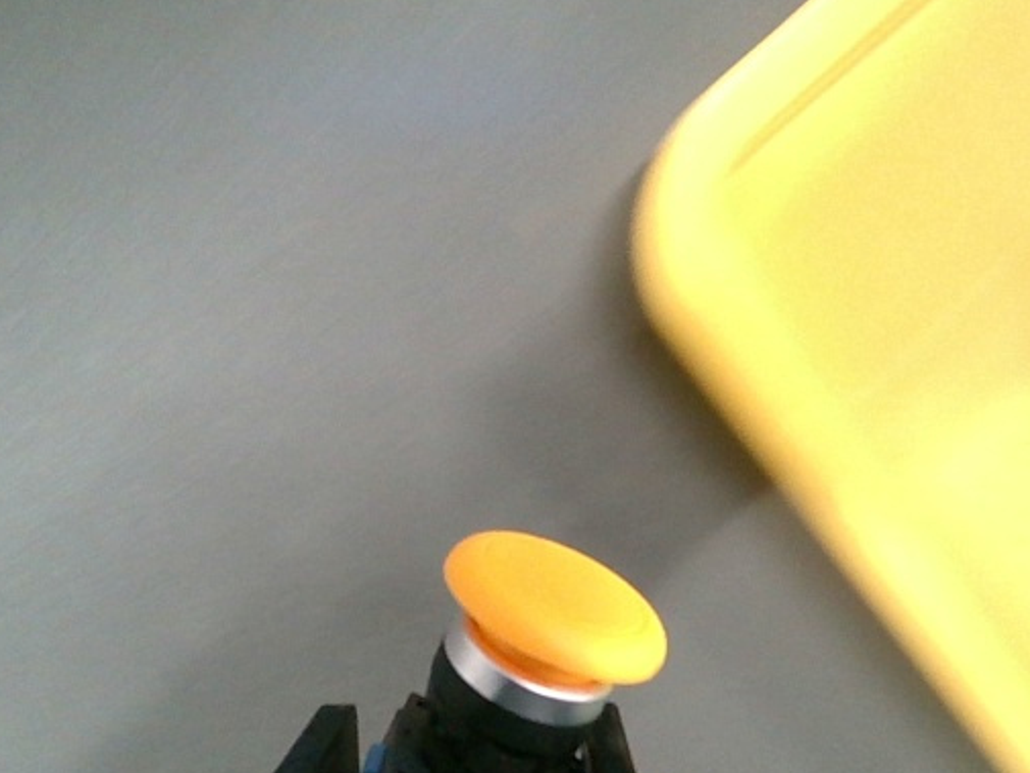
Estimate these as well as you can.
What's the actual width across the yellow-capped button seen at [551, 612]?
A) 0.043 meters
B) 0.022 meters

A

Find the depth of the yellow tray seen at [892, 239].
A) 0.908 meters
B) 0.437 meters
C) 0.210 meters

C

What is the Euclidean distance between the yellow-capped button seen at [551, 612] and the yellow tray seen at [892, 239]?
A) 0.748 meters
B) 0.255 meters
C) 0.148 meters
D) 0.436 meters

C

